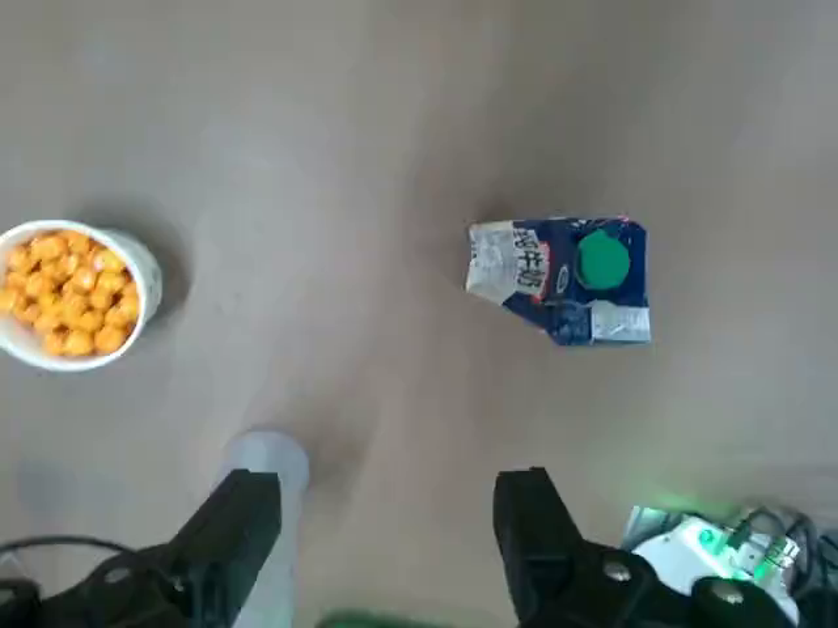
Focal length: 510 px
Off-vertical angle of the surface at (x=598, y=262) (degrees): 78
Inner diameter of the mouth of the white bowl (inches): 4.3
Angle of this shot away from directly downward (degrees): 15
